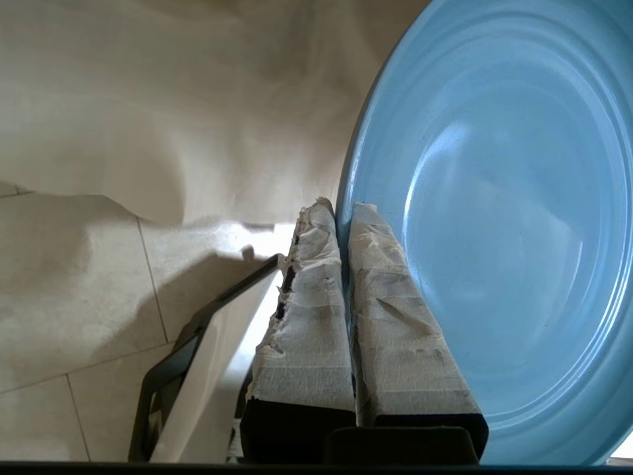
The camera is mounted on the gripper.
Prompt: I need the actual distance from the spot at <567, 405> to the spot at <52, 258>, not the on-screen one. I need it in mm. No need to be exact.
Response: 828 millimetres

Prompt: Which is further into the scene, the spot at <360, 231> or the spot at <567, 405>?
Response: the spot at <567, 405>

Prompt: Along the viewing direction, how far away is the spot at <602, 38> (mm)? No need to be exact.
Response: 171 millimetres

Prompt: Can you tell me which is farther away, the spot at <237, 63> or the spot at <52, 258>?
Response: the spot at <52, 258>

Prompt: the depth at the spot at <266, 42> (mm)? No need to be exact.
Response: 398 millimetres

Prompt: Give the depth of the spot at <370, 194> relative to the camera. I need it in mm. No need to be exact.
Response: 147 millimetres

Prompt: Based on this photo, what's the distance between the spot at <602, 38> and the spot at <370, 194> (mm)? No need to be exact.
Response: 116 millimetres

